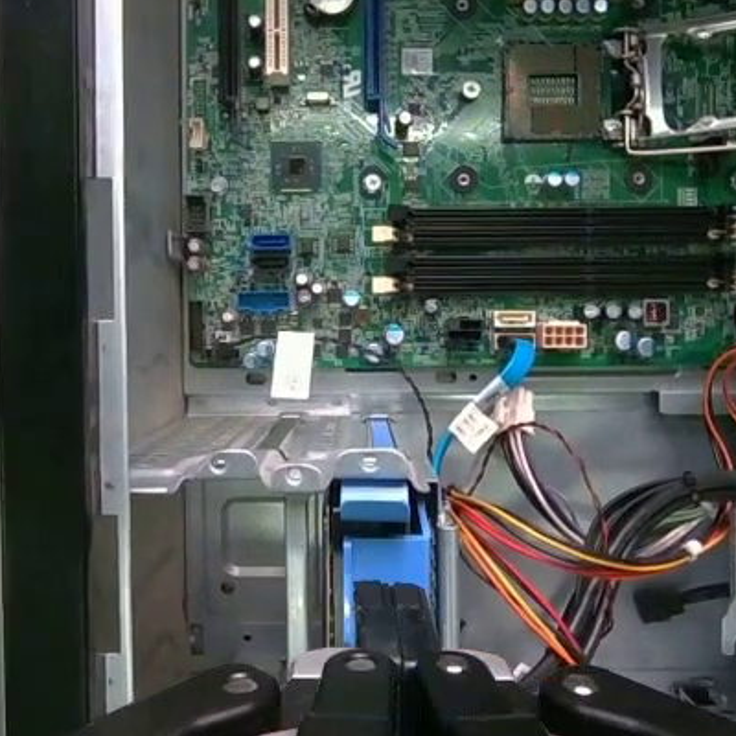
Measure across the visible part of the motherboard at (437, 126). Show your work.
Actual size ≈ 21.7 cm
Edge pixels: (184, 126), (707, 126)
Apparent size = 707 − 184 = 523 px
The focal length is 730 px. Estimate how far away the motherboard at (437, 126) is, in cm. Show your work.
Distance from the camera = focal length × actual size ÷ apparent size = 730 × 21.7 ÷ 523 = 30.3 cm
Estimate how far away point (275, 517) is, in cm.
33.0
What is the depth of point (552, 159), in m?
0.312
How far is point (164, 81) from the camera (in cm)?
29.7
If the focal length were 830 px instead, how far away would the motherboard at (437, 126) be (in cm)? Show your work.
Distance from the camera = focal length × actual size ÷ apparent size = 830 × 21.7 ÷ 523 = 34.4 cm
